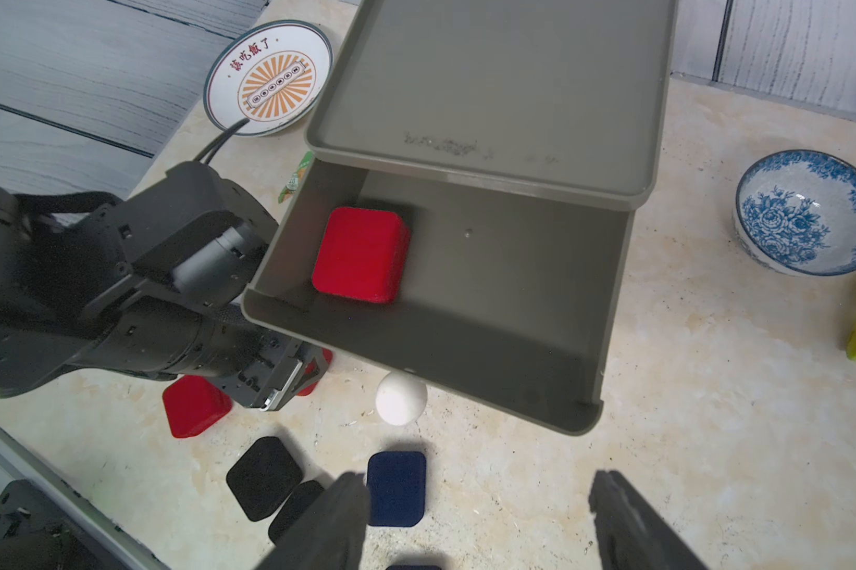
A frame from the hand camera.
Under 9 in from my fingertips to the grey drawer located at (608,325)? yes
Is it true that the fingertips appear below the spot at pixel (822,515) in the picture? no
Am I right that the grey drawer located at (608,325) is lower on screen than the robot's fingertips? no
